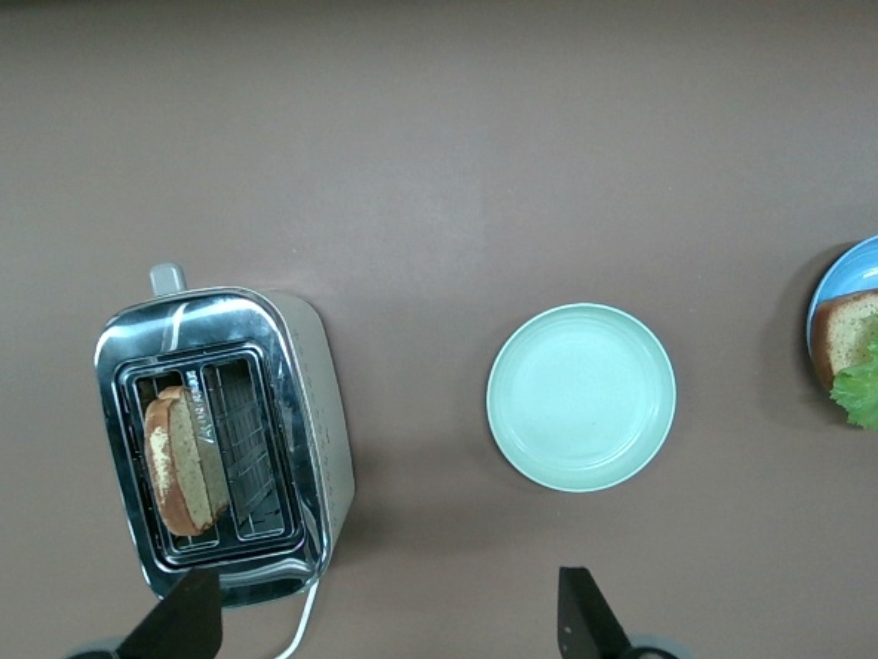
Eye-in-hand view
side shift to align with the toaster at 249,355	12.3 centimetres left
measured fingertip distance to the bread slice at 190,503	28.3 centimetres
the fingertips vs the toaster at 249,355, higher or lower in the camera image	lower
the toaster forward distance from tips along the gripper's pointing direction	27.0 centimetres
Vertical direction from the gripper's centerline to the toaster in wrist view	up
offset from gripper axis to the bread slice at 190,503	15.5 centimetres left / 5.6 centimetres down
